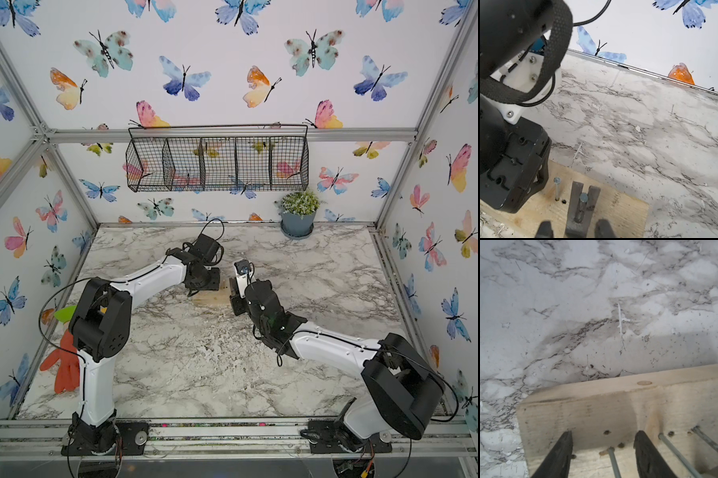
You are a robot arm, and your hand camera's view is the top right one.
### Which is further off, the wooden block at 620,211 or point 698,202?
Point 698,202.

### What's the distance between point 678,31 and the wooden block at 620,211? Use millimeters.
Approx. 370 millimeters.

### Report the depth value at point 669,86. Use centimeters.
Approx. 48.8 centimeters.

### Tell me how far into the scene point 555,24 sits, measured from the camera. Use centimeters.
Approx. 10.7 centimeters.

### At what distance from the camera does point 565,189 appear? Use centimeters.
Approx. 25.9 centimeters.

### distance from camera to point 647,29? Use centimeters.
Approx. 49.3 centimeters.

